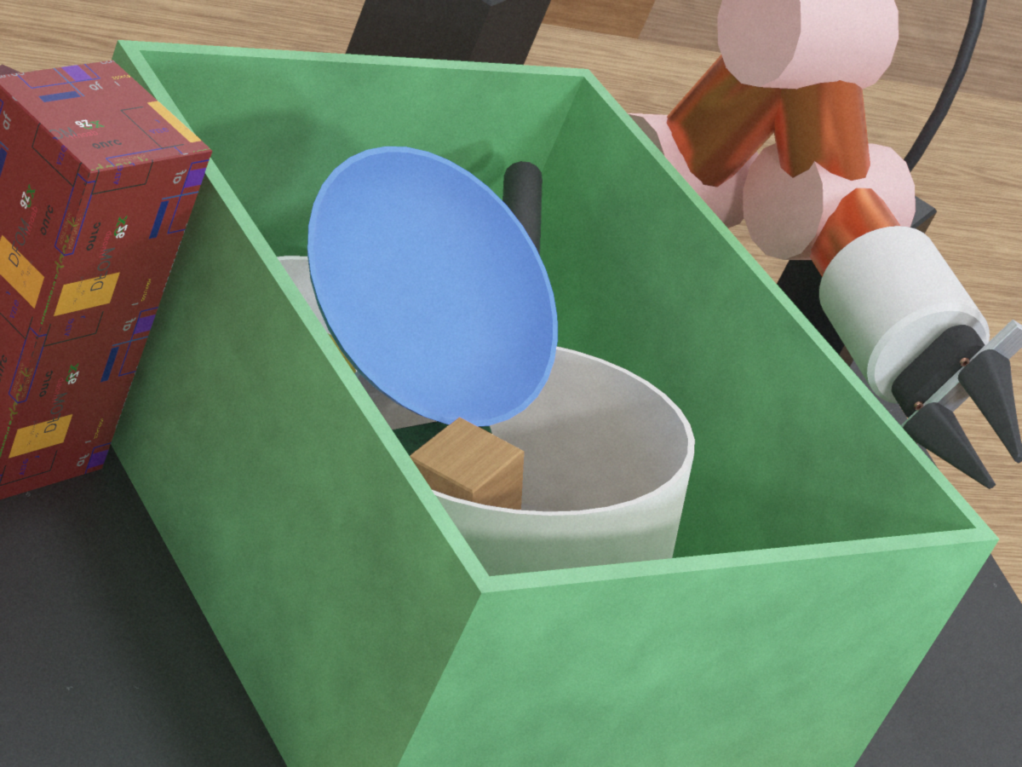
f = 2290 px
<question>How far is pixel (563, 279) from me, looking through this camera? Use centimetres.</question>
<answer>Roughly 134.1 cm from the viewpoint.</answer>
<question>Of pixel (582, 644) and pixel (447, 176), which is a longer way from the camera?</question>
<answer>Pixel (447, 176) is the farther one.</answer>
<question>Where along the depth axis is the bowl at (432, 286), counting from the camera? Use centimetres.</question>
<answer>It's roughly 114.7 cm from the lens.</answer>
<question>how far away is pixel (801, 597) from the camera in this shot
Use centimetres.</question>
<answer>103.2 cm, roughly.</answer>
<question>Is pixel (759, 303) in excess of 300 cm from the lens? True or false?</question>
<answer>False</answer>
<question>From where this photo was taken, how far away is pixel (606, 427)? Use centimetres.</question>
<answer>Pixel (606, 427) sits about 116.0 cm away.</answer>
